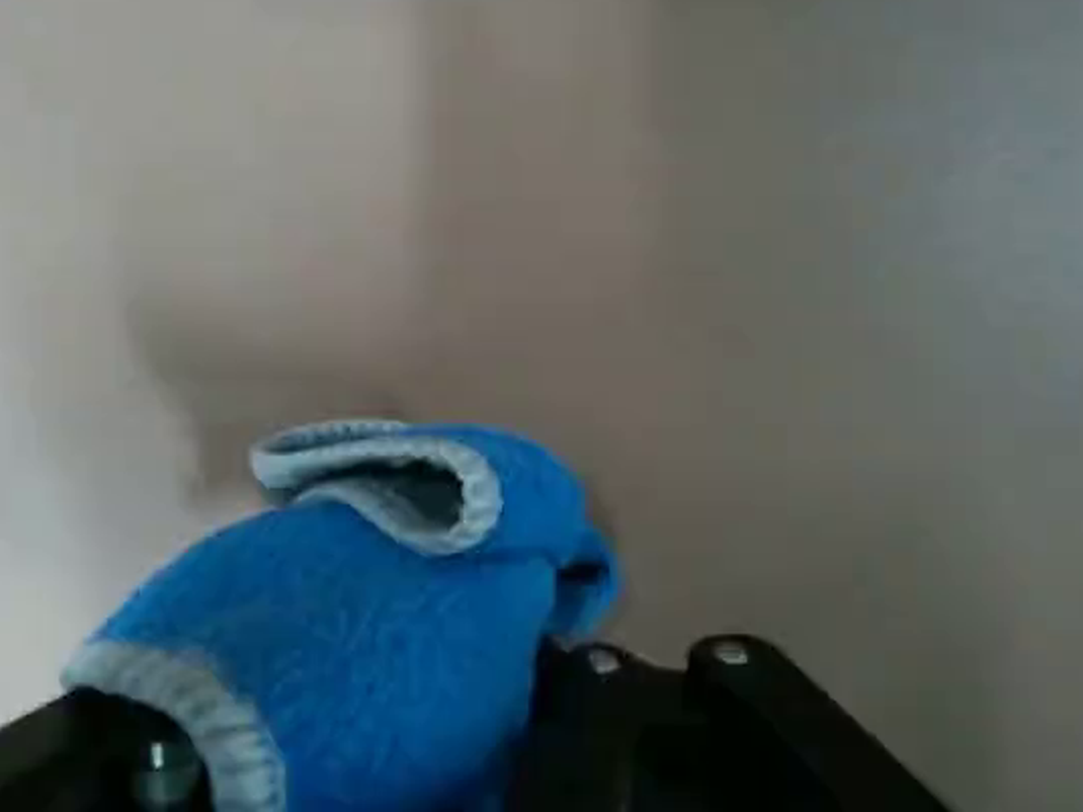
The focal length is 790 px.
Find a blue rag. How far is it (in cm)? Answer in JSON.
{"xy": [339, 644], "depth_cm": 9.7}
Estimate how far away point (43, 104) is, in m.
0.136
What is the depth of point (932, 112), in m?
0.139
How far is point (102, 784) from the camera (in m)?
0.090
